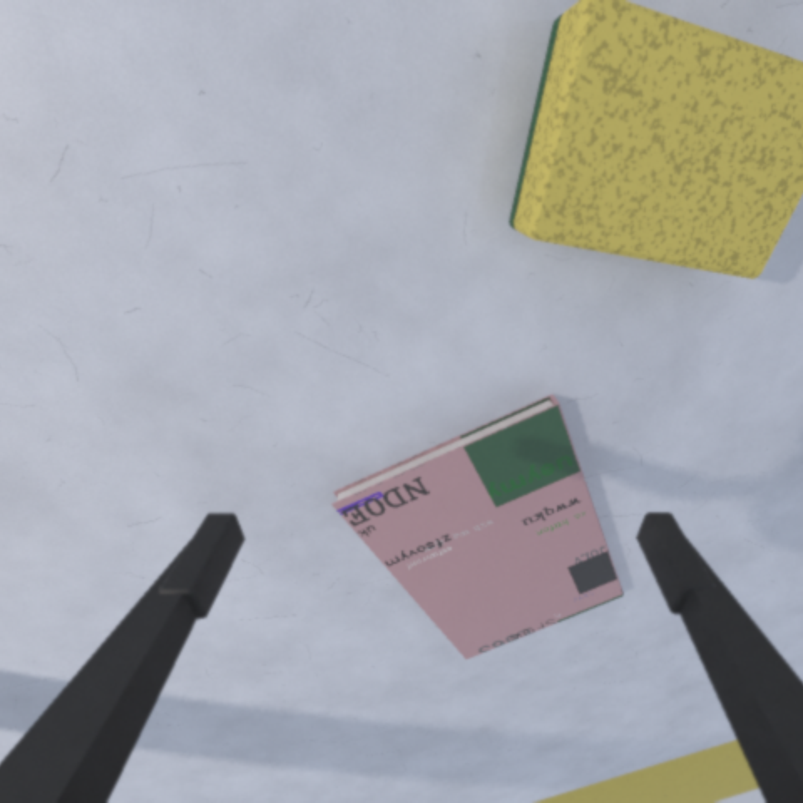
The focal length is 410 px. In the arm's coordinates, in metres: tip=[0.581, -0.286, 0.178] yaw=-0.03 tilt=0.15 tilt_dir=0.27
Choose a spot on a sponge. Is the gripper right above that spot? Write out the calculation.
Sponge: pixel (671, 139)
Spot straight below the gripper: (417, 374)
Gap right in the image ≈ 0.078 m
Gap up in the image ≈ 0.088 m
Image right, in the arm's axes = (cos(yaw), sin(yaw)) = (cos(-0.03), sin(-0.03)) = (1.000, -0.030)
Image up, in the arm's axes = (-sin(yaw), cos(yaw)) = (0.030, 1.000)
Move = gap right × image right + gap up × image up = 0.078 × (1.000, -0.030) + 0.088 × (0.030, 1.000) = (0.081, 0.086) m
New position = tip + move = (0.581, -0.286) + (0.081, 0.086) = (0.662, -0.200) m
Distance to move = √(0.081² + 0.086²) = 0.118 m
Lined up (within 0.02 m)? 0.118 ≥ 0.02, so no
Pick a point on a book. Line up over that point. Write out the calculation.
Book: pixel (489, 529)
Spot straight below the gripper: (417, 374)
Gap right in the image ≈ 0.036 m
Gap up in the image ≈ -0.093 m
Image right, in the arm's axes = (cos(yaw), sin(yaw)) = (cos(-0.03), sin(-0.03)) = (1.000, -0.030)
Image up, in the arm's axes = (-sin(yaw), cos(yaw)) = (0.030, 1.000)
Move = gap right × image right + gap up × image up = 0.036 × (1.000, -0.030) + (-0.093) × (0.030, 1.000) = (0.033, -0.094) m
New position = tip + move = (0.581, -0.286) + (0.033, -0.094) = (0.614, -0.380) m
Distance to move = √(0.033² + (-0.094)²) = 0.100 m
Lined up before the move (within 0.02 m)? 0.100 ≥ 0.02, so no
